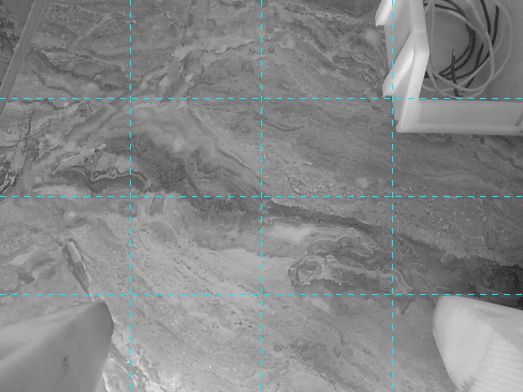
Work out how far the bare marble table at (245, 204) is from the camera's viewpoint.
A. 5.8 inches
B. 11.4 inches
B
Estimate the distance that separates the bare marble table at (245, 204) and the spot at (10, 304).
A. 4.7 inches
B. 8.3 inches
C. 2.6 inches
B
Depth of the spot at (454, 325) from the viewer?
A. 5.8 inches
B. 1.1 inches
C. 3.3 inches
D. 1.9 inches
C
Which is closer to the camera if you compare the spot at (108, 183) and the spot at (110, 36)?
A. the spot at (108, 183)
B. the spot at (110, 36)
A
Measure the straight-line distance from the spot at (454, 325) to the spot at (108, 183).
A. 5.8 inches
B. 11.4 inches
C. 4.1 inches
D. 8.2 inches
B
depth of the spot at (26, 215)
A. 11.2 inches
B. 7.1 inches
A
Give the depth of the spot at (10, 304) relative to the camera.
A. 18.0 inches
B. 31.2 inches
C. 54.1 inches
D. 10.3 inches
D
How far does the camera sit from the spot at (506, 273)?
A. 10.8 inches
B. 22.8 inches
A
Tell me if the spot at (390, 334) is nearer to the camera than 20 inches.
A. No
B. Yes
B
